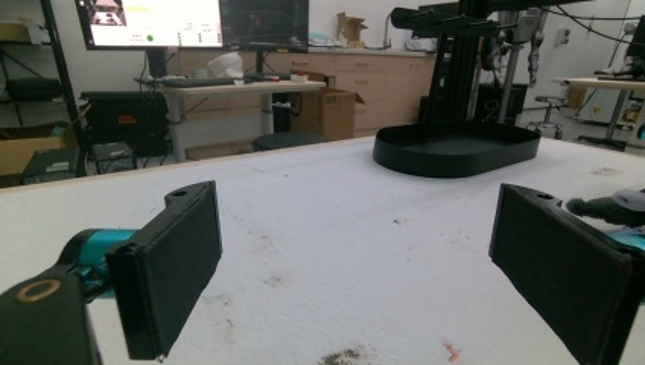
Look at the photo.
In terms of depth, which comes first from the camera: the spot at pixel (381,101) or the spot at pixel (32,134)?
=> the spot at pixel (32,134)
Which of the spot at pixel (481,250) and the spot at pixel (577,32) is at the greater distance from the camera?
=> the spot at pixel (577,32)
distance from camera to the spot at pixel (174,23)?
=> 1.48 m
At what distance from the camera does the spot at pixel (303,201) appear?
=> 0.35 m
Estimate how far the spot at pixel (32,134) lies from the spot at pixel (381,101) in the physical scene.
=> 2.35 m
Where along the depth axis is the spot at pixel (481,291), counting from the camera?
=> 0.22 m
